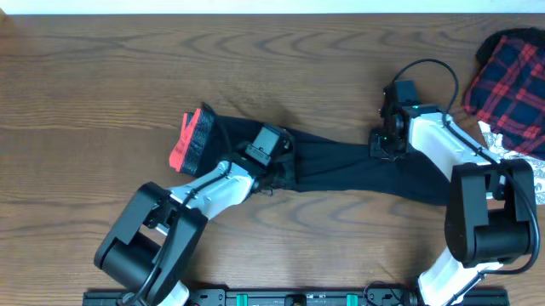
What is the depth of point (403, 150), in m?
0.80
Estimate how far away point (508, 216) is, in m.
0.49
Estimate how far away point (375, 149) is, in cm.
84.7
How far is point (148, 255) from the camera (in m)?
0.46
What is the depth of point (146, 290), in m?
0.45
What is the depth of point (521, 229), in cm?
47.9
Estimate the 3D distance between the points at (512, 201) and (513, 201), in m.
0.002
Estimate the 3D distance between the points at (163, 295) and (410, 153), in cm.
59.4
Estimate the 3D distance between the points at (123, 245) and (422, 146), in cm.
47.3
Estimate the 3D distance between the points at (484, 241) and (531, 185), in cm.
9.0
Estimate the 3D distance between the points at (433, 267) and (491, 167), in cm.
22.1
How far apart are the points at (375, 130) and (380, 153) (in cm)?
5.3
